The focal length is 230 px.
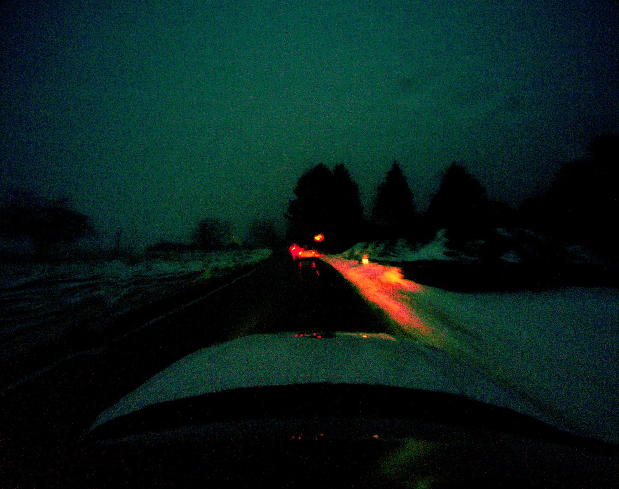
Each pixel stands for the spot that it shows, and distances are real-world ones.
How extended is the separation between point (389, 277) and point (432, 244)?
679 cm

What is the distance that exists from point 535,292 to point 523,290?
0.27 meters

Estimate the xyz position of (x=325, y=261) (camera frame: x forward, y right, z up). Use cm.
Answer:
(1959, 99, -152)

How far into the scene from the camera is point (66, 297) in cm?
712

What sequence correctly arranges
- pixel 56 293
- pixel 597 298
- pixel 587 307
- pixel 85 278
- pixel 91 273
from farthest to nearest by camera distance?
pixel 91 273 → pixel 85 278 → pixel 56 293 → pixel 597 298 → pixel 587 307

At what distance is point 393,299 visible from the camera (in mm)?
5373

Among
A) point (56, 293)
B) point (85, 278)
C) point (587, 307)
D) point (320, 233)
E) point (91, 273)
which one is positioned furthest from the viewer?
point (320, 233)

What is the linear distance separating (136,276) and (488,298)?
1459 centimetres

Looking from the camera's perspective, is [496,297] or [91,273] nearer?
[496,297]

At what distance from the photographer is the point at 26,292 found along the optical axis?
26.6 feet

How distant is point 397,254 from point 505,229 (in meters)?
8.47

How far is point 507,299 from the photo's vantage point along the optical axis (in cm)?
678

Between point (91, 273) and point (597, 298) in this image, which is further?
point (91, 273)

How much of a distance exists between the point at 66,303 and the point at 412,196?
93.9 feet

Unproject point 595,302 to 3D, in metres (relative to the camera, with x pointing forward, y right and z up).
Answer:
(6.56, 7.98, -1.67)

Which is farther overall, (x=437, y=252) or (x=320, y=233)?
(x=320, y=233)

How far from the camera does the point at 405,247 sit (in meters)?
22.0

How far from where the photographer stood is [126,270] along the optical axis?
14.3 meters

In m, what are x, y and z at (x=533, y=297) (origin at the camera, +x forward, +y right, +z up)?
(7.04, 6.68, -1.64)

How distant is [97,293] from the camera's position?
774 centimetres

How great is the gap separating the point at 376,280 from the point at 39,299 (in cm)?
1002

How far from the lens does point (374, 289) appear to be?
668 cm

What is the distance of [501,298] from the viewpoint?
7.03 metres
